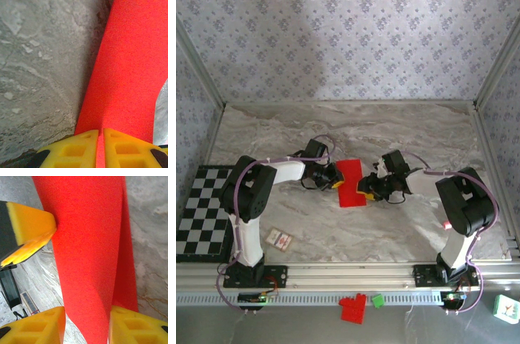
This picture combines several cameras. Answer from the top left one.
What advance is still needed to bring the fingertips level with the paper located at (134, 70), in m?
0.017
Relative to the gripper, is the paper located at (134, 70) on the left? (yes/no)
no
